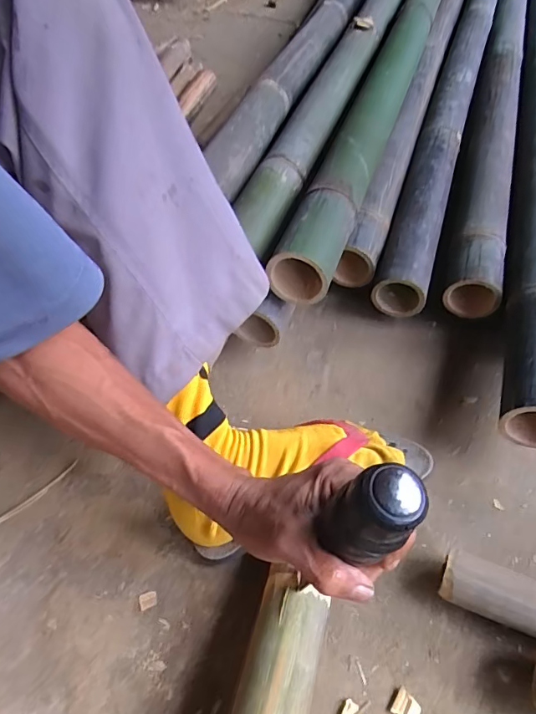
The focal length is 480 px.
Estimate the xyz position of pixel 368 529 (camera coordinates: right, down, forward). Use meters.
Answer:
(0.047, 0.081, 0.221)

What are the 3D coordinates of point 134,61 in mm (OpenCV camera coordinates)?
(-92, -203, 330)

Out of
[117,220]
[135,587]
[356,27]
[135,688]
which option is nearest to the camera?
[117,220]

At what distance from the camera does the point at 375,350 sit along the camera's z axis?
0.552 metres

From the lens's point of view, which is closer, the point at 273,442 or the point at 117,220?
the point at 117,220

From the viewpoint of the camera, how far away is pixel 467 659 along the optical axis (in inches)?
15.13

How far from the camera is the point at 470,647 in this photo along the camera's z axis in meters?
0.389

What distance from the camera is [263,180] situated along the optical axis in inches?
21.71

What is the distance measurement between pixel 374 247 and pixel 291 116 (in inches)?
9.29

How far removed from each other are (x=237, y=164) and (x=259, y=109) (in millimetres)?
126

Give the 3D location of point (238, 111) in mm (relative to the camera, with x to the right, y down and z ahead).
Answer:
(-38, -323, 627)

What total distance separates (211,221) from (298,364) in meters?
0.227

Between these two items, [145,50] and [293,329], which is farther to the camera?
[293,329]

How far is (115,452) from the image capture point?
1.060 ft

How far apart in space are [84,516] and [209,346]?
24.0 cm

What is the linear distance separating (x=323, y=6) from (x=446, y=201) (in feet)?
1.931

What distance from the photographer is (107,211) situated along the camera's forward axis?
0.330m

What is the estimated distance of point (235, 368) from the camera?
1.882 ft

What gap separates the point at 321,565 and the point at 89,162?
0.290 metres

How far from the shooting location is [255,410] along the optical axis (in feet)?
1.769

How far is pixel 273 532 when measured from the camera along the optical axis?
265 mm

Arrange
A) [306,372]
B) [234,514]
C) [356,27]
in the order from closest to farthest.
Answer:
[234,514] < [306,372] < [356,27]

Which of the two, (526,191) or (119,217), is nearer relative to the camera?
(119,217)
